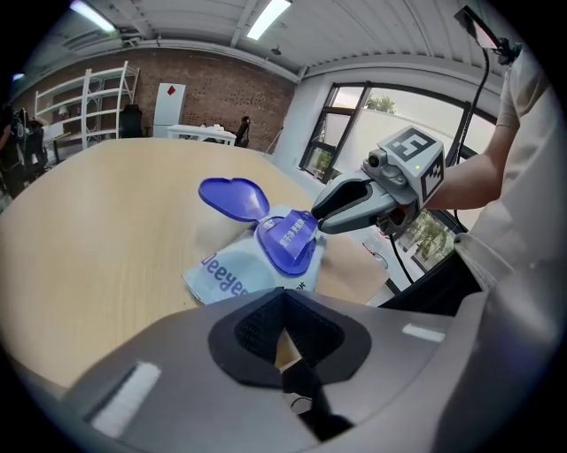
The camera depth at the surface at (326, 146) is 2.6 meters.
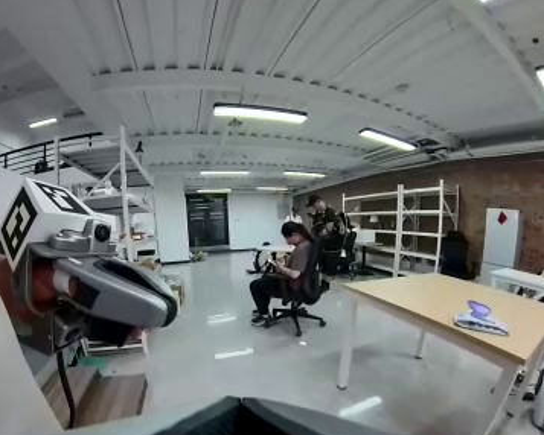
The camera depth at the surface at (227, 368) is 1.6 meters.
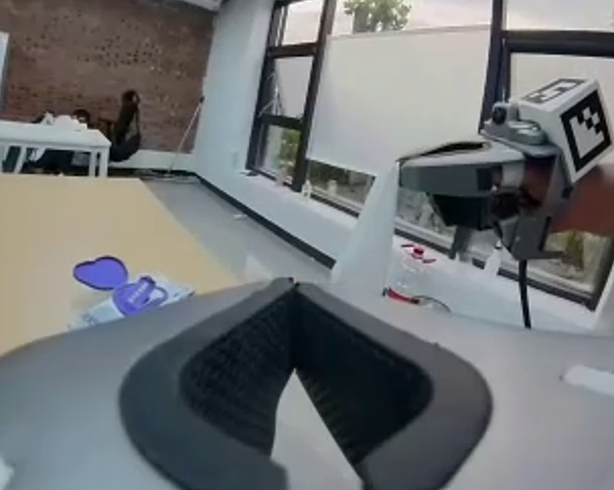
The camera depth at the surface at (311, 7) is 2.8 meters.
